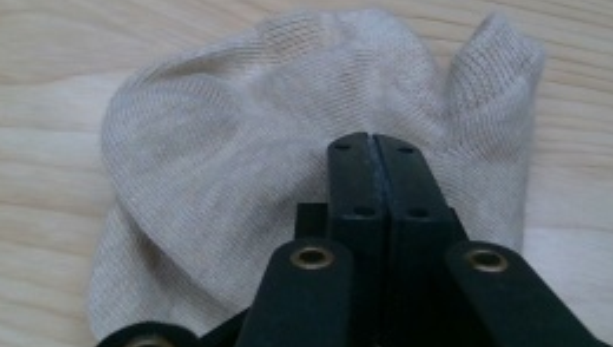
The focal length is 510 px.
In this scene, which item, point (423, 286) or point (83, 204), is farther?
point (83, 204)

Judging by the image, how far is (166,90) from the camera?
0.362 feet

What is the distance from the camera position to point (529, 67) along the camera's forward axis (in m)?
0.111

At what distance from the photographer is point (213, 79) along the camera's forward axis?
0.372 ft

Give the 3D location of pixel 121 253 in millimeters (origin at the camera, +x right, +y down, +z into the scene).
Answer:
(-34, 15, 95)

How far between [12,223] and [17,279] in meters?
0.013

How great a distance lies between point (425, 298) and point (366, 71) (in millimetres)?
54

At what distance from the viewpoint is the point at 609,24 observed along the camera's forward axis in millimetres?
146

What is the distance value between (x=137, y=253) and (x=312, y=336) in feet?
0.166

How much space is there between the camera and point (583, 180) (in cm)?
12.4

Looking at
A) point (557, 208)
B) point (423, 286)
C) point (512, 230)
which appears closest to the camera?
point (423, 286)

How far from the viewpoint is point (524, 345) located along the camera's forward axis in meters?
0.054

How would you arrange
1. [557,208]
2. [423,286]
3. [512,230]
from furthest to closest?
[557,208]
[512,230]
[423,286]

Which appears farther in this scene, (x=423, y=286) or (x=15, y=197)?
(x=15, y=197)

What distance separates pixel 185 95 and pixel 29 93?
0.158 feet

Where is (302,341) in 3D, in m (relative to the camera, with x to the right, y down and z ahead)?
(0.000, 0.018, 0.056)

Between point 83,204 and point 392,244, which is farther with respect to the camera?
point 83,204

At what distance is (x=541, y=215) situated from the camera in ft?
0.389

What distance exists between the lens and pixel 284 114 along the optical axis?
0.356 ft

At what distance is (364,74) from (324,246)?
0.050 meters

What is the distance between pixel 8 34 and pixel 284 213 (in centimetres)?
9.5

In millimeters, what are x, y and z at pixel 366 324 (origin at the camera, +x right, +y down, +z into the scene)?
(9, 23, 78)

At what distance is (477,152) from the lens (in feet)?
0.337
